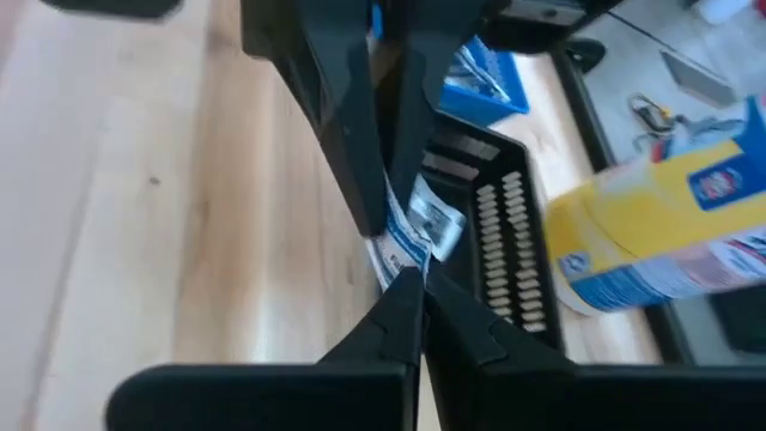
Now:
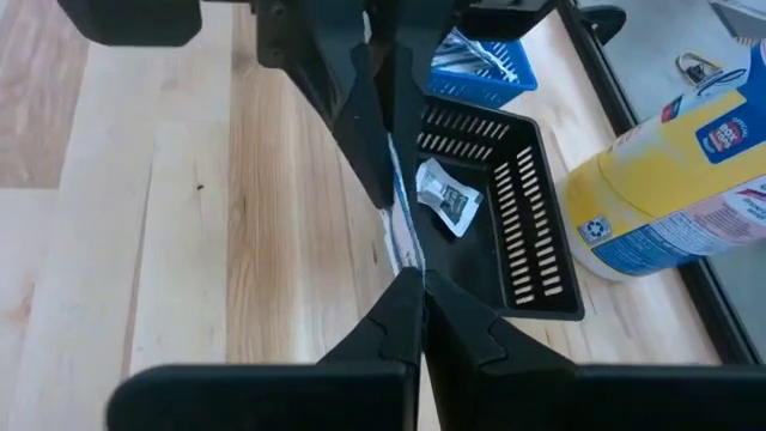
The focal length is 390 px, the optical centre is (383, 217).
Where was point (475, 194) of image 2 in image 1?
[459, 216]
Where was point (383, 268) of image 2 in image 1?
[357, 290]
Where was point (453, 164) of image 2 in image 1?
[436, 182]
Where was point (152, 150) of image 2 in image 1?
[99, 132]
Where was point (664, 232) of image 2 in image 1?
[645, 273]
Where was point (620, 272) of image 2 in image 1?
[593, 307]
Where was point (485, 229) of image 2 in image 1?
[465, 254]
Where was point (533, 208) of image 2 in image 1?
[517, 236]
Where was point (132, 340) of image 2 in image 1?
[47, 364]
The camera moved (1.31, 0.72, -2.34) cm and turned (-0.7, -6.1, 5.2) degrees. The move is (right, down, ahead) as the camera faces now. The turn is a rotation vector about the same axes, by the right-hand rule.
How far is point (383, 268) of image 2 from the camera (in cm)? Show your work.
Match in image 1: (357, 290)
Lens distortion: small
Corrected for the turn = (357, 290) rotated by (0.7, 6.1, -5.2) degrees = (405, 285)
Shift in x = 405 − 383 = 22 px
Pixels from centre = 405 − 383 = 22 px
Depth = (focal length × move right − pixels from centre × move ahead) ÷ shift = (390 × 1.31 − 22 × (-2.34)) ÷ 22 = (510.9 − (-51.48)) ÷ 22 = 562.38 ÷ 22 = 25.6 cm
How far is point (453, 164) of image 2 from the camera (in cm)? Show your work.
Match in image 1: (436, 182)
Lens distortion: small
Corrected for the turn = (436, 182) rotated by (0.7, 6.1, -5.2) degrees = (475, 170)
Shift in x = 475 − 453 = 22 px
Pixels from centre = 475 − 383 = 92 px
Depth = (focal length × move right − pixels from centre × move ahead) ÷ shift = (390 × 1.31 − 92 × (-2.34)) ÷ 22 = (510.9 − (-215.28)) ÷ 22 = 726.18 ÷ 22 = 33.0 cm
